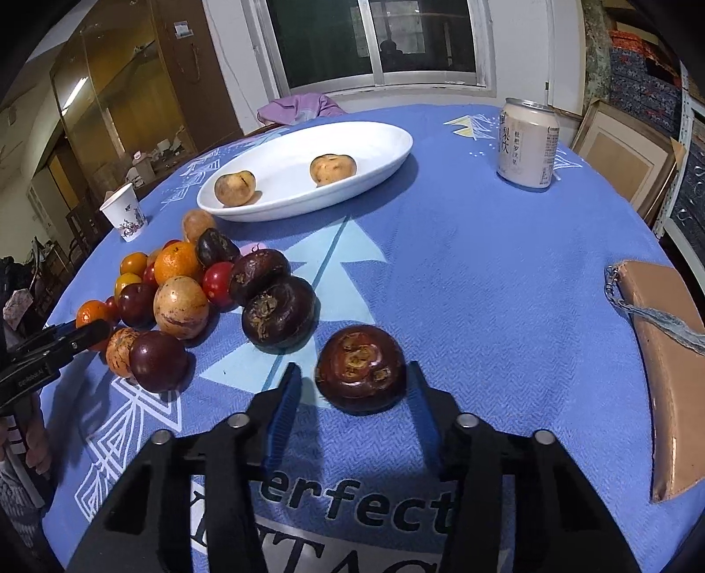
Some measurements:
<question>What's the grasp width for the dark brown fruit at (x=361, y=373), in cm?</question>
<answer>3.9 cm or so.</answer>
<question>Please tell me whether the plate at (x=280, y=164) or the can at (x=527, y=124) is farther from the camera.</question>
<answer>the plate</answer>
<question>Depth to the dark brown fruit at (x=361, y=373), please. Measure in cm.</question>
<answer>About 11.1 cm from the camera.</answer>
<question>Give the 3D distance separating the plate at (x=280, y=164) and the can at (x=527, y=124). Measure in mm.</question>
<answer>Just about 318 mm.</answer>
